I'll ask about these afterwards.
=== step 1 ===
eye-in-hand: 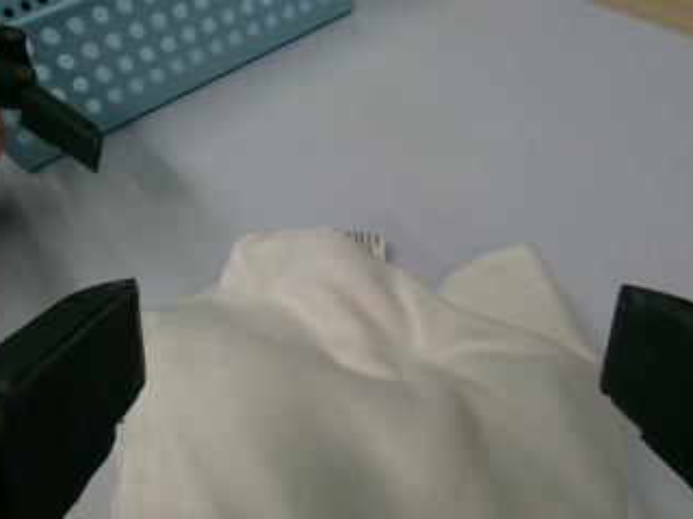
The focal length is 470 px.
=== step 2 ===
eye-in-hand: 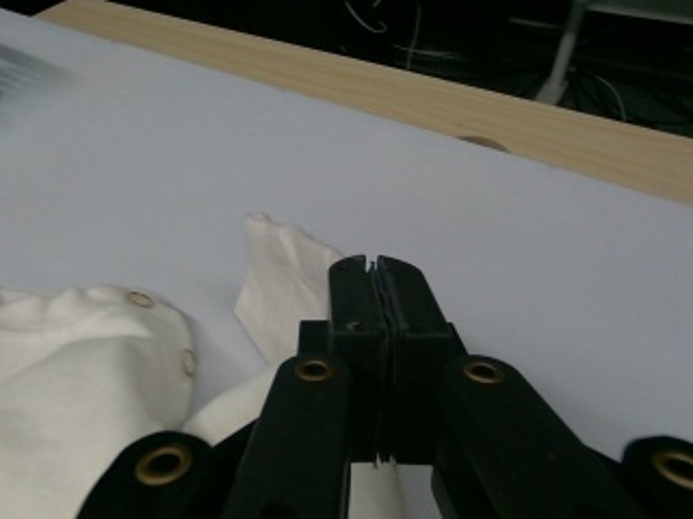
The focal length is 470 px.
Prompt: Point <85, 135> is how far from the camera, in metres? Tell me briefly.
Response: Close to 0.335 m.

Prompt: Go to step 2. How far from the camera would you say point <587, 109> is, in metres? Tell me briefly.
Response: It's about 1.500 m away.

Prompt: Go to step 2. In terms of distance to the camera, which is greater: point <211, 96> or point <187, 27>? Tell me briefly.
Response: Point <187, 27> is more distant.

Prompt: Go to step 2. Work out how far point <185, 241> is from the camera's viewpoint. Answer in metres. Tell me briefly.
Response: Roughly 0.263 m from the viewpoint.

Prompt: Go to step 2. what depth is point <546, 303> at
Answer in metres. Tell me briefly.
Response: Looks like 0.224 m.

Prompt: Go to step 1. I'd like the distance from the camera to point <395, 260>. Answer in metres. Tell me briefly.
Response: Depth: 0.227 m.

